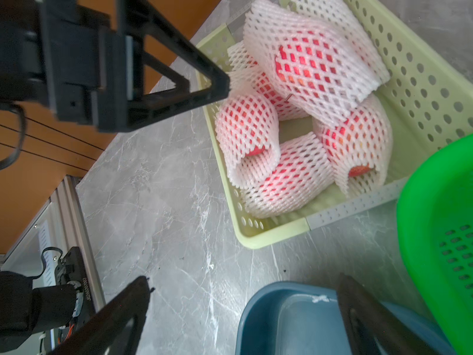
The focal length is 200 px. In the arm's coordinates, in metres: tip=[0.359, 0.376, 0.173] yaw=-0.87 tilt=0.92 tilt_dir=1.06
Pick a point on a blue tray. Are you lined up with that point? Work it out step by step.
Blue tray: at (273, 322)
Spot straight below the gripper: (302, 270)
Error right in the picture ≈ -0.036 m
Error up in the picture ≈ -0.049 m
Picture right, in the arm's axes = (cos(yaw), sin(yaw)) = (cos(-0.87), sin(-0.87)) = (0.645, -0.764)
Picture up, in the arm's axes = (-sin(yaw), cos(yaw)) = (0.764, 0.645)
Move = error right × picture right + error up × picture up = -0.036 × (0.645, -0.764) + (-0.049) × (0.764, 0.645) = (-0.061, -0.004) m
New position = tip + move = (0.359, 0.376) + (-0.061, -0.004) = (0.298, 0.372) m
Length of the move = √((-0.061)² + (-0.004)²) = 0.061 m
Lined up (within 0.02 m)? 0.061 ≥ 0.02, so no
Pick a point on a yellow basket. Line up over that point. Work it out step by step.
Yellow basket: at (273, 236)
Spot straight below the gripper: (302, 270)
Error right in the picture ≈ -0.008 m
Error up in the picture ≈ 0.029 m
Picture right, in the arm's axes = (cos(yaw), sin(yaw)) = (cos(-0.87), sin(-0.87)) = (0.645, -0.764)
Picture up, in the arm's axes = (-sin(yaw), cos(yaw)) = (0.764, 0.645)
Move = error right × picture right + error up × picture up = -0.008 × (0.645, -0.764) + 0.029 × (0.764, 0.645) = (0.017, 0.025) m
New position = tip + move = (0.359, 0.376) + (0.017, 0.025) = (0.376, 0.401) m
Length of the move = √(0.017² + 0.025²) = 0.030 m
Lined up to begin with (within 0.02 m)? 0.030 ≥ 0.02, so no
